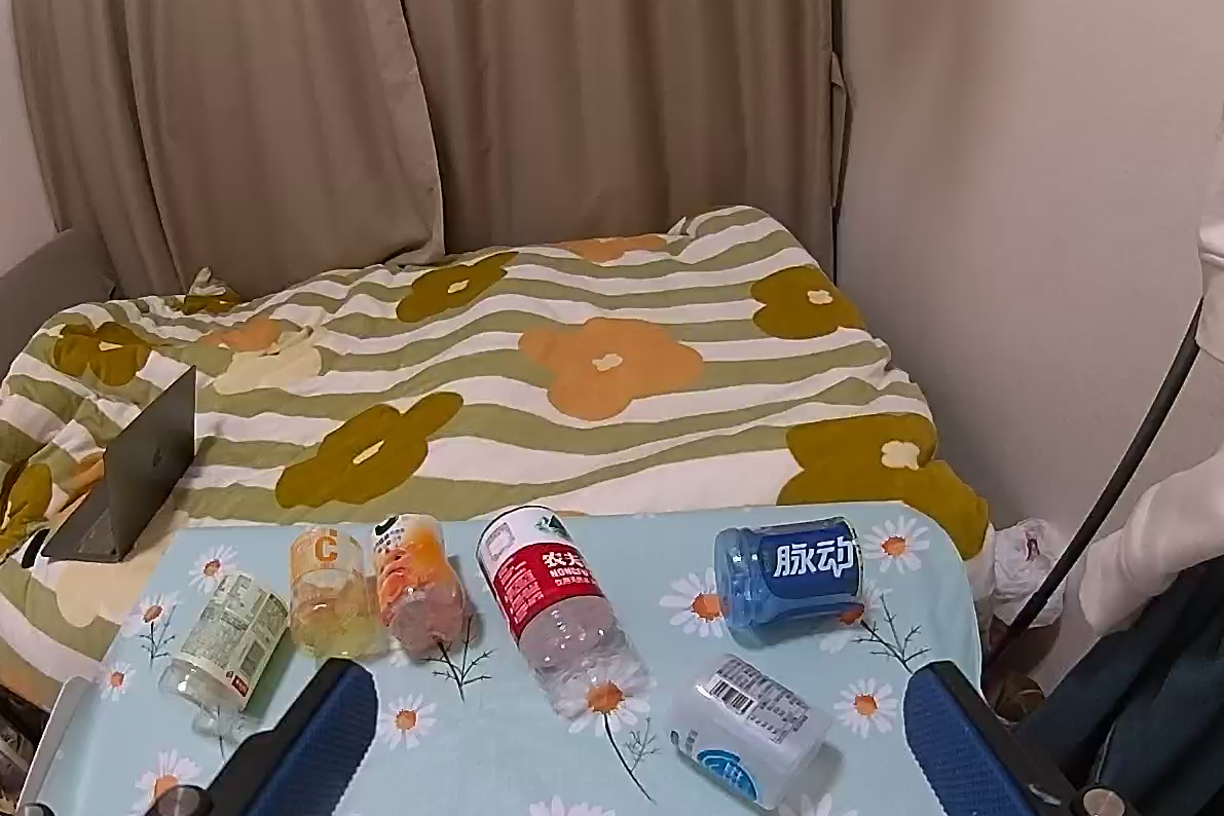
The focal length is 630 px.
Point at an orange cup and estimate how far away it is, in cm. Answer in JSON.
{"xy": [420, 596], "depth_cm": 37.6}
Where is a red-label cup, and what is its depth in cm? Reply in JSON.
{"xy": [554, 590], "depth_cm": 36.7}
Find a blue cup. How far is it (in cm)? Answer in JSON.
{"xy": [790, 581], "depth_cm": 37.3}
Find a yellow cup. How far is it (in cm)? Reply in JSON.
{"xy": [333, 593], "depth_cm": 38.1}
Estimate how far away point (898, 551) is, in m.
0.446
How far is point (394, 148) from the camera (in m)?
1.250
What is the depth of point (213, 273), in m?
1.473
